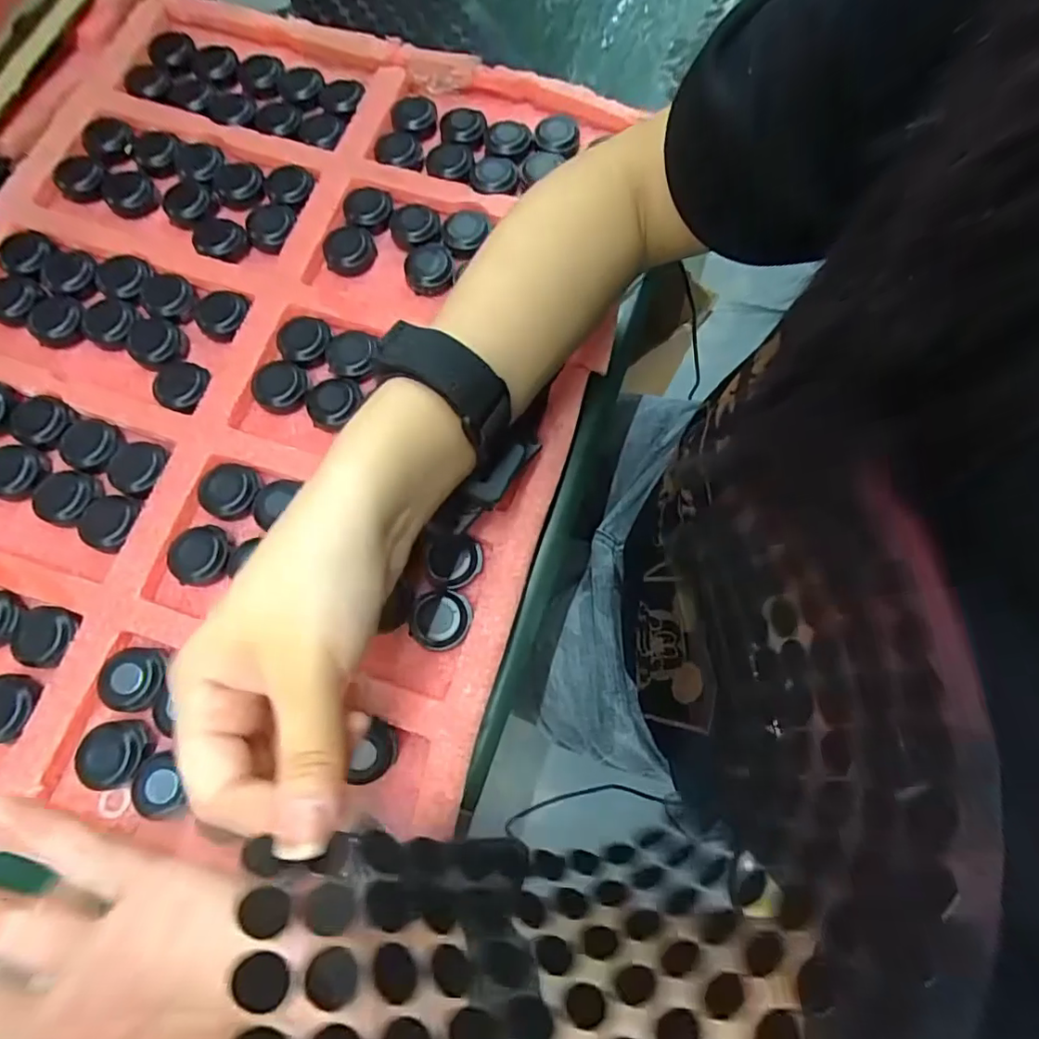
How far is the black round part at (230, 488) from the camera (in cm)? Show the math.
Endpoints: (197, 488), (260, 488)
Actual span: about 3.3 cm
Span in the image = 260 - 197 = 63 px
Focal length: about 570 px
Distance = focal length * actual span / span in the image = 570 * 3.3 / 63 = 29.9 cm
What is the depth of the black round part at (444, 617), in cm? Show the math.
Endpoints: (408, 621), (471, 620)
Actual span: about 3.1 cm
Span in the image = sqrt((471 - 408)^2 + (621 - 620)^2) = 63 px
Distance = focal length * actual span / span in the image = 570 * 3.1 / 63 = 28.0 cm
